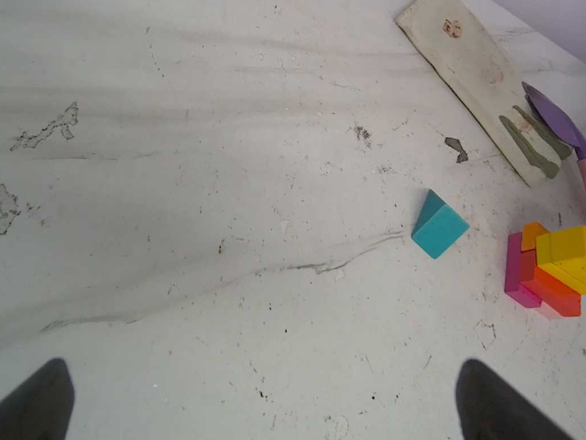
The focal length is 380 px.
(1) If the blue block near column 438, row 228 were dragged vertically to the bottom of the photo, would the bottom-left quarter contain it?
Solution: no
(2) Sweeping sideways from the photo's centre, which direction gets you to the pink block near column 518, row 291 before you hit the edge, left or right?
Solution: right
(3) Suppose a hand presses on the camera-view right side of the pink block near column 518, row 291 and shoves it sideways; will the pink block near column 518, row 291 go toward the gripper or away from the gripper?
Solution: toward the gripper
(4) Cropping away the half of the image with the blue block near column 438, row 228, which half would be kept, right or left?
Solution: left
